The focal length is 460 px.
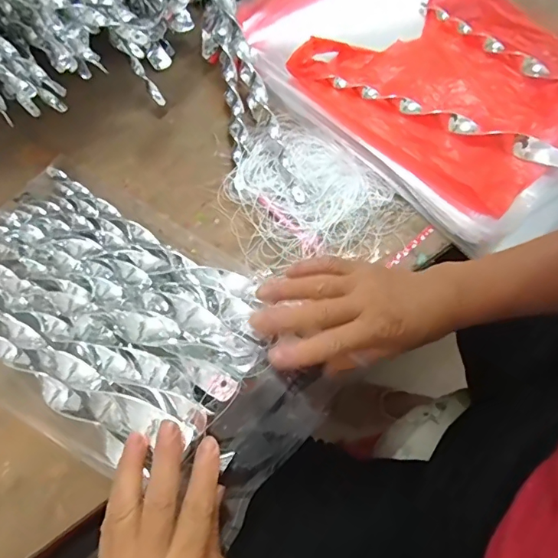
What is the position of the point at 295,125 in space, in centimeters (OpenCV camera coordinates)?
(1.8, -16.8, 50.4)

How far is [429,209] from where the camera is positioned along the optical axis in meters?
0.441

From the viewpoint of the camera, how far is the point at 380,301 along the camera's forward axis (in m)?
0.340

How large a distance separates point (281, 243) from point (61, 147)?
0.870 feet

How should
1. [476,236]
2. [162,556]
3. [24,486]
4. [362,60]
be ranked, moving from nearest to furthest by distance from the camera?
[162,556], [24,486], [476,236], [362,60]

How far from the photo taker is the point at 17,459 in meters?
0.349

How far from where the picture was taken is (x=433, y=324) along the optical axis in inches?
14.04

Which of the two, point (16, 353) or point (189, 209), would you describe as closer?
point (16, 353)

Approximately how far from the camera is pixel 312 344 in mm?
328

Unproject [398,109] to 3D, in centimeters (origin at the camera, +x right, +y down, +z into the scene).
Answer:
(13.1, -18.6, 50.2)

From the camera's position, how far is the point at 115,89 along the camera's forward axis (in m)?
0.521

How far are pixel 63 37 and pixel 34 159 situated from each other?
0.420 ft

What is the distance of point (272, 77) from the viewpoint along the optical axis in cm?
53.2

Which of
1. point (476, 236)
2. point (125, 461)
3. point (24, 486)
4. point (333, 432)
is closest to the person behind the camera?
point (125, 461)

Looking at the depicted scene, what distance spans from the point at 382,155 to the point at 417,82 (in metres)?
0.120

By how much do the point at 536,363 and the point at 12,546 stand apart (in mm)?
486

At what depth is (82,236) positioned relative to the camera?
40.8cm

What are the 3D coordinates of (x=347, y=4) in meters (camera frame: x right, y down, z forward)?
(0.089, -0.353, 0.592)

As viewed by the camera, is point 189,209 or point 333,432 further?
point 333,432

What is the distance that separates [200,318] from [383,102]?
323mm

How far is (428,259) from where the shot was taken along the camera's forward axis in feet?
1.390

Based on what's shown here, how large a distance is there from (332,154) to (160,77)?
240 mm

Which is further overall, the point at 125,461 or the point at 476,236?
the point at 476,236
